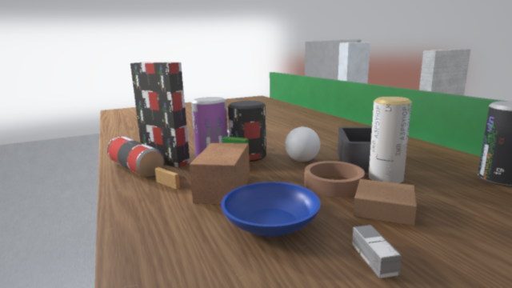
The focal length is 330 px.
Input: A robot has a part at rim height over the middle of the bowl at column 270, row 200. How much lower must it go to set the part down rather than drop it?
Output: 3 cm
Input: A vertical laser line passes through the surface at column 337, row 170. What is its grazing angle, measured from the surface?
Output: 0 deg
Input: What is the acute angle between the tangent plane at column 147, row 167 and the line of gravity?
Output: 0 deg
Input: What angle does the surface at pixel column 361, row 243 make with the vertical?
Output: 1 deg
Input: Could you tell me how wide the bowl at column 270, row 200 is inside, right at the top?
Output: 12 cm
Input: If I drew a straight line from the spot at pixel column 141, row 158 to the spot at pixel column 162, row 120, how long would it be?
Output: 9 cm
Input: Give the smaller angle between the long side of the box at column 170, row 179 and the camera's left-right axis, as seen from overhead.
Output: 39 deg
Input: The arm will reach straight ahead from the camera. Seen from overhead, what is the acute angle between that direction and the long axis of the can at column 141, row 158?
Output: 44 deg
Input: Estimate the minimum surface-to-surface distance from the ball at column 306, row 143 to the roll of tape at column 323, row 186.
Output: 4 cm
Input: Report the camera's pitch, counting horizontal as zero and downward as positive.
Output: 16 deg
